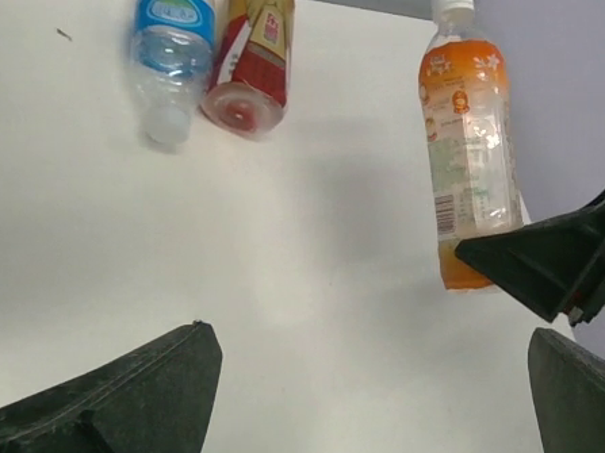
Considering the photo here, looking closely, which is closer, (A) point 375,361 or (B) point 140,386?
(B) point 140,386

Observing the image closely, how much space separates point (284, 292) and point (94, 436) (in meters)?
0.44

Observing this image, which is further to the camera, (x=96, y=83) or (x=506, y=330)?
(x=506, y=330)

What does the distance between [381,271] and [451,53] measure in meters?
0.26

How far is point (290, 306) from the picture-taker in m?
0.53

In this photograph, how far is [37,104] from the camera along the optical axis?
18.39 inches

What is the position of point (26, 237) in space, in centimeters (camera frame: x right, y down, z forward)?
(-18.5, 0.9, 42.9)

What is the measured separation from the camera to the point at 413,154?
2.314 ft

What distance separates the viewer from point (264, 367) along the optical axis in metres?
0.49

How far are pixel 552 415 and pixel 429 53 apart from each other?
345 millimetres

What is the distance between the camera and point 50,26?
0.49m

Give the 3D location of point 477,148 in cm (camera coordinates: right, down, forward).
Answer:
(11.9, -5.4, 39.2)

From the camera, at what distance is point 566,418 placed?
0.11m

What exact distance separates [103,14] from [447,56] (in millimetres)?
293

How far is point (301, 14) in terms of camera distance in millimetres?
671

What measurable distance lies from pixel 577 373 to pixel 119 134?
449mm

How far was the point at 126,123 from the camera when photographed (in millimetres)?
502

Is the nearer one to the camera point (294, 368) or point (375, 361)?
point (294, 368)

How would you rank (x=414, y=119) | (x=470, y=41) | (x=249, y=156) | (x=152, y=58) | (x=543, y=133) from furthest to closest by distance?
(x=543, y=133), (x=414, y=119), (x=249, y=156), (x=152, y=58), (x=470, y=41)

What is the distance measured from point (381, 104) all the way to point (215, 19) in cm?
22.3

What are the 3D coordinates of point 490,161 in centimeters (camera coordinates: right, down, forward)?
(12.9, -4.5, 39.1)

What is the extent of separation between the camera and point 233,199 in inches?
21.09

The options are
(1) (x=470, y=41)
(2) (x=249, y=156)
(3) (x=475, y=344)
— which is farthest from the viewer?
(3) (x=475, y=344)
